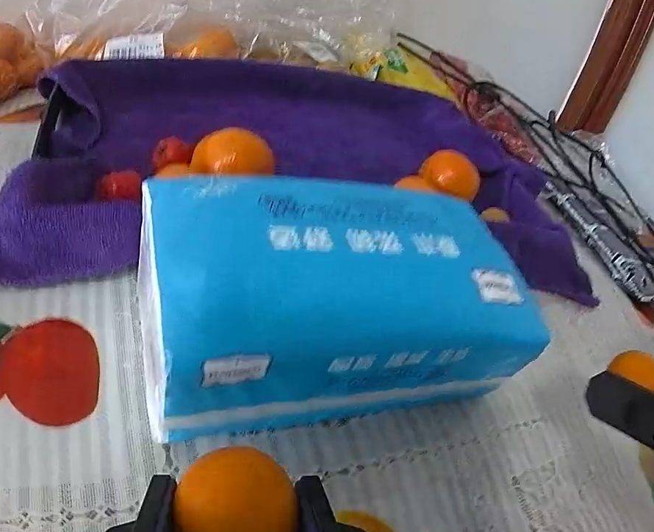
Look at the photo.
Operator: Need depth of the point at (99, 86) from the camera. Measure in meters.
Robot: It's roughly 0.297 m from the lens.
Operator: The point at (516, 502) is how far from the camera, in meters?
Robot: 0.174 m, roughly.
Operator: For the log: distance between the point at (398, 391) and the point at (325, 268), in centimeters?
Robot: Around 5.8 cm, point to point.
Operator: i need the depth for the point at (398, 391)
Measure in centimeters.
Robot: Depth: 16.8 cm.
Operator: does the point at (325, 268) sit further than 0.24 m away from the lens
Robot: no
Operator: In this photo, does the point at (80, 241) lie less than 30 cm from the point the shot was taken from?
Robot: yes
